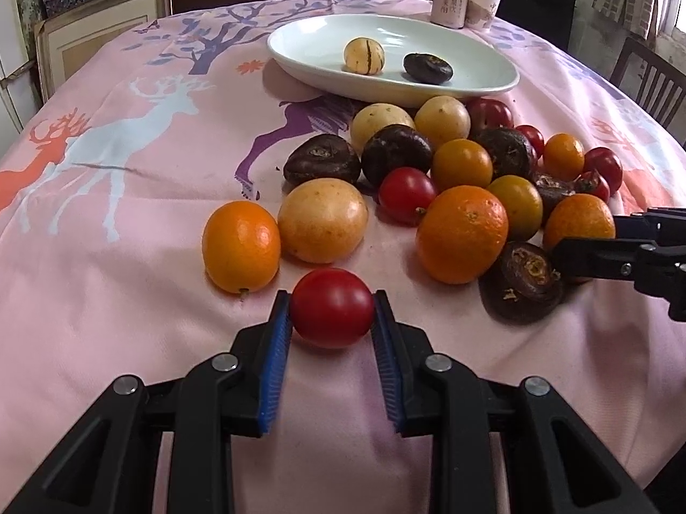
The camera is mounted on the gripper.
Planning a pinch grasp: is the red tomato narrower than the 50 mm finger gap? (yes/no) Yes
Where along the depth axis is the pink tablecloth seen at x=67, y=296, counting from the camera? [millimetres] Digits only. 128
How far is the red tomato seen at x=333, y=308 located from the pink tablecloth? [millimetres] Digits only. 140
